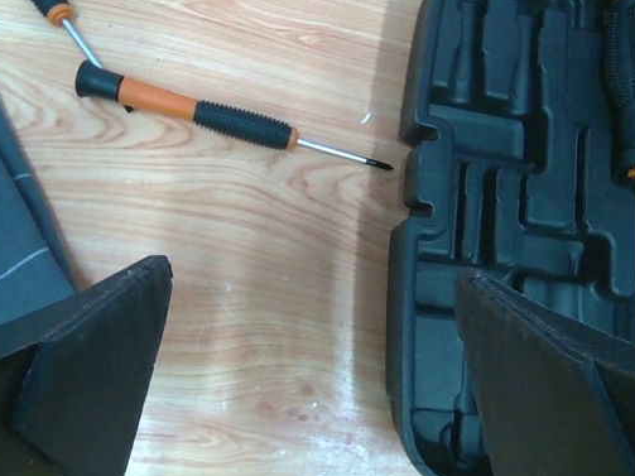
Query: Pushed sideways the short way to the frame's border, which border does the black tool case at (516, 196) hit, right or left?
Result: right
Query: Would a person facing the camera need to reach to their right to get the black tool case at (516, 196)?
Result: no
